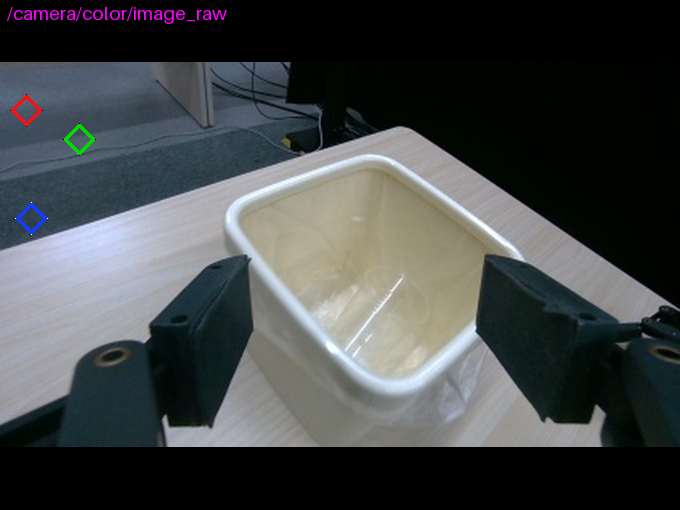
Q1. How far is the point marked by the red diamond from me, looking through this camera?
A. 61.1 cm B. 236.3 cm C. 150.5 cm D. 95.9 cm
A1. C

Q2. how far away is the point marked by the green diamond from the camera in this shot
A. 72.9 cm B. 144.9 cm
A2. B

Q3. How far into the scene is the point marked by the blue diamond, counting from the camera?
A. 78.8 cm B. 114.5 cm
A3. B

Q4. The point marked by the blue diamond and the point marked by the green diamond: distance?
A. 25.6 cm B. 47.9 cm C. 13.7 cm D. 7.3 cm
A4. B

